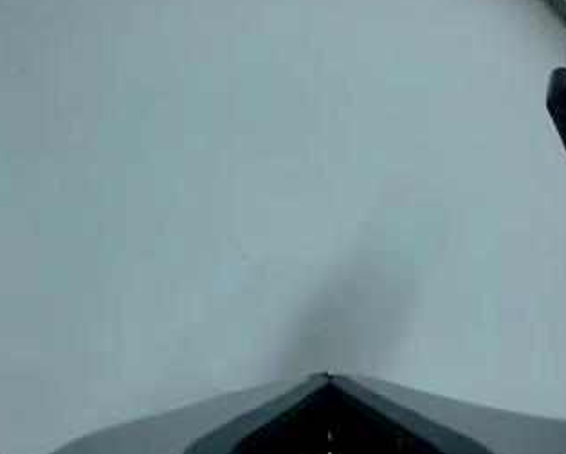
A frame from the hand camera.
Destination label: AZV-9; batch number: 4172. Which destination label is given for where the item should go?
The destination label is AZV-9.
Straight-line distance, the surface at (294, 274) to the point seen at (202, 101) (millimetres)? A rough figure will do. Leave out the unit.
411
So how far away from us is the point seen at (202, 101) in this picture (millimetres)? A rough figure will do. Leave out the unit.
557
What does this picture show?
A plain, pale blue-grey surface with a few faint marks and a soft shadow, with dark gripper parts at the bottom edge.
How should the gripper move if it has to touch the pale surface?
Slowly and lightly, to avoid scratching it.
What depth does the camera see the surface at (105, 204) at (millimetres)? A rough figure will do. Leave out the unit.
521
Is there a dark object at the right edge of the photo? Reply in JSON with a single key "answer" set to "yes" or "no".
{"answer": "yes"}
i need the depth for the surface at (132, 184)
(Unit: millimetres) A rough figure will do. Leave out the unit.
528
